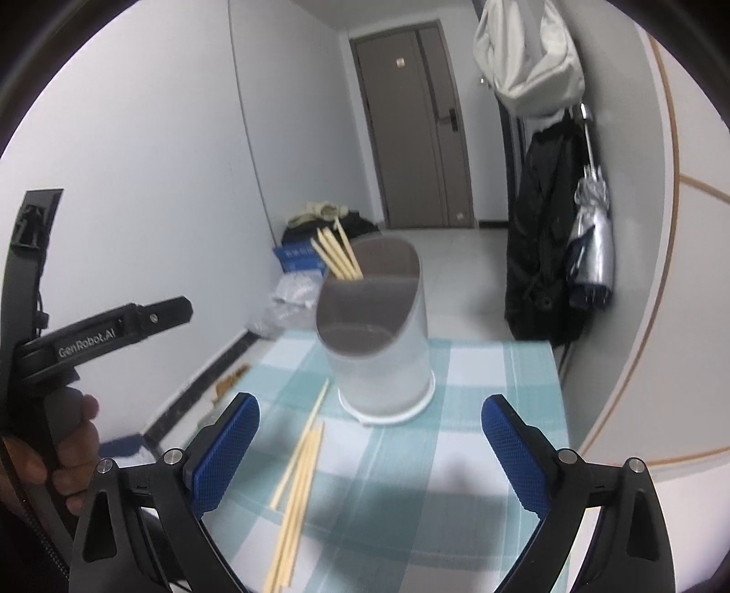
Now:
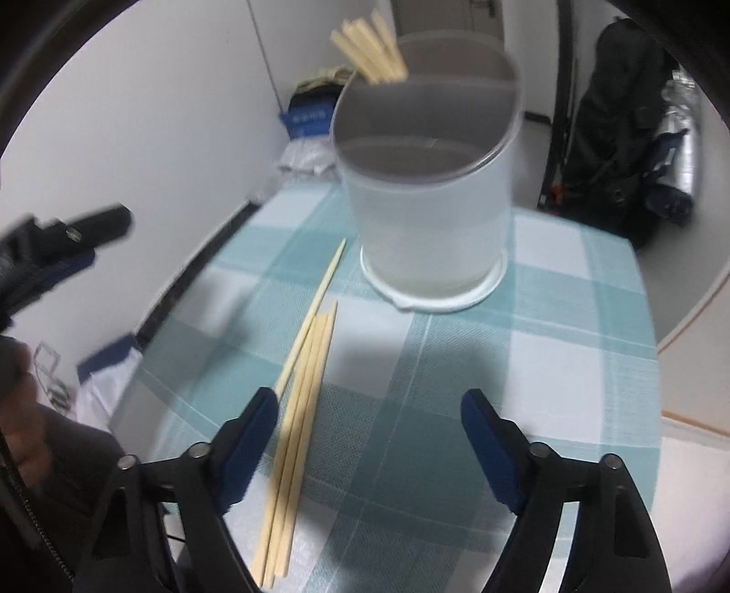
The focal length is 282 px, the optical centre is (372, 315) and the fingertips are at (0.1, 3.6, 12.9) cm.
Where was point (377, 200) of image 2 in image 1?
[341, 365]
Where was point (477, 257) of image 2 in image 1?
[408, 388]
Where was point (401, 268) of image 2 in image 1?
[362, 401]
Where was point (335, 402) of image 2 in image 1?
[323, 481]
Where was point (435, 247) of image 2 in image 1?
[377, 388]
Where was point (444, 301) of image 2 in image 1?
[392, 418]
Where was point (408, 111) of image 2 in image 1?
[360, 300]
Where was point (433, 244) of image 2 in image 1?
[376, 386]
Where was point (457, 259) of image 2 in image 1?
[395, 392]
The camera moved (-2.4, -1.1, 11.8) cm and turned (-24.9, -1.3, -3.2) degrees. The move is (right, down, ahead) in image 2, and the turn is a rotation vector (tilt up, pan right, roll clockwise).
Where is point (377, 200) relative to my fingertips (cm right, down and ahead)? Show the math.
Match in image 1: (341, 365)
Lens distortion: too large to triangulate
Estimated depth: about 13.5 cm
Right of the camera: about 0.2 cm
Down from the camera: about -5.9 cm
Offset = (right, down, depth) - fingertips = (0.2, -5.9, 13.5) - (0.1, 3.6, 12.9) = (0.1, -9.5, 0.6) cm
If I closed now, would that point be between the fingertips? no
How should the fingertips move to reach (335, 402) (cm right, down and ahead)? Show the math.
Match in image 1: (323, 481)
Lens distortion: too large to triangulate
Estimated depth: about 16.9 cm
Right of the camera: about -2.3 cm
Down from the camera: about 5.4 cm
Offset = (right, down, depth) - fingertips = (-2.3, 5.4, 16.9) - (0.1, 3.6, 12.9) = (-2.4, 1.8, 4.0) cm
If I closed now, would that point be between the fingertips? no
